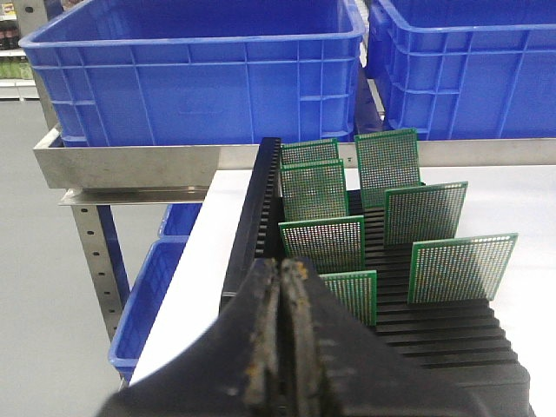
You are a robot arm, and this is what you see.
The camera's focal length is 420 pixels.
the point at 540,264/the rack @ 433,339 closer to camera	the rack @ 433,339
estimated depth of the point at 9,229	1873 millimeters
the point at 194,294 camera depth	382 millimeters
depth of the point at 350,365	66 millimeters
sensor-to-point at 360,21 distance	535 millimeters
